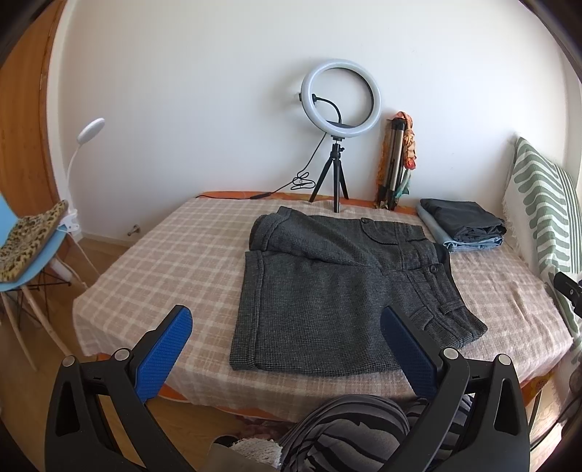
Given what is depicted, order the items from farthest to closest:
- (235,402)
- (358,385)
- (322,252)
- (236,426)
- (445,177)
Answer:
(445,177) > (236,426) > (322,252) > (235,402) > (358,385)

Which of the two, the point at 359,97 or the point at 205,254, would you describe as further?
the point at 359,97

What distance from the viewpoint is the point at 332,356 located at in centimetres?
24.1

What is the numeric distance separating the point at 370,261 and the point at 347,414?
0.27 meters

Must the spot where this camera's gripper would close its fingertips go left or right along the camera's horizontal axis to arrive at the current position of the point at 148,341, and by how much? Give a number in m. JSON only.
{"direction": "left", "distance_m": 0.054}

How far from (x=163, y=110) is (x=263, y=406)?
3.123 ft

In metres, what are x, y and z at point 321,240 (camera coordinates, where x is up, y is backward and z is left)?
(0.001, -0.424, -0.065)

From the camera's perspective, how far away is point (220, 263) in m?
0.42

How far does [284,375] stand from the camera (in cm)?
22.8

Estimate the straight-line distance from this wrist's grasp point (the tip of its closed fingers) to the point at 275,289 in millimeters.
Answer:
218

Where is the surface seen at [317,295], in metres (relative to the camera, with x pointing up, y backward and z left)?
(-0.084, -0.333, -0.047)

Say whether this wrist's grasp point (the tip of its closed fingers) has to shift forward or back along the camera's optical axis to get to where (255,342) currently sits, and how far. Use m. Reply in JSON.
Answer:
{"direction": "forward", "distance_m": 0.126}

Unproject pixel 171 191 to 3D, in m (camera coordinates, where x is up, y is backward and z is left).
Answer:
(0.210, -0.843, 0.488)

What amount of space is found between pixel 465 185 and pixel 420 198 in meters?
0.20

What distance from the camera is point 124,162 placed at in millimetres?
798

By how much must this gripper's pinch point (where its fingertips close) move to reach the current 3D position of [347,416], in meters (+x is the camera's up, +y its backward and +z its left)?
(-0.140, -0.034, -0.060)

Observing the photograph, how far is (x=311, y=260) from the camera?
15.94 inches

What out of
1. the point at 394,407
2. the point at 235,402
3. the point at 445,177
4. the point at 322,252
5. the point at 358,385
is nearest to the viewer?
the point at 394,407

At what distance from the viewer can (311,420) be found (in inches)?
6.92

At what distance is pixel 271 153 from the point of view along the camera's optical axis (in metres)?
0.71

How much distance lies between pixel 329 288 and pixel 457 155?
2.263 ft

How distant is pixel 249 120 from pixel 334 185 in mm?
357

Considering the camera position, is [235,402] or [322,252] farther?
[322,252]

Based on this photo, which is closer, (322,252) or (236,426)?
(322,252)

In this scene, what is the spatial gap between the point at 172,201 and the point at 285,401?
89.1 centimetres

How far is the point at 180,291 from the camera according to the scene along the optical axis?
0.34 metres

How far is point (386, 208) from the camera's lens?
25.12 inches
